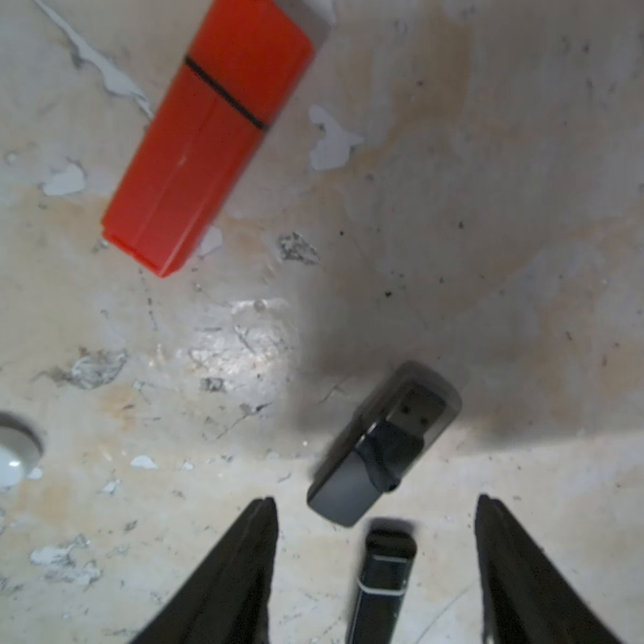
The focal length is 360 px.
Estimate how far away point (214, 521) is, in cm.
12.1
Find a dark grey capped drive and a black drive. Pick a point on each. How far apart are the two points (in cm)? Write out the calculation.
Dark grey capped drive: at (380, 446), depth ≈ 10.1 cm
Black drive: at (380, 580), depth ≈ 12.1 cm
Difference across the image ≈ 4.9 cm
Depth difference = 12.1 − 10.1 = 2.0 cm
Total distance = √(difference across the image² + depth difference²) = √(4.9² + 2.0²) = 5.3 cm
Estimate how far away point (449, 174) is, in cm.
8.0
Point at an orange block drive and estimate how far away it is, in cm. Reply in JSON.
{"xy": [208, 134], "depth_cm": 6.9}
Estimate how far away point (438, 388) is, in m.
0.101
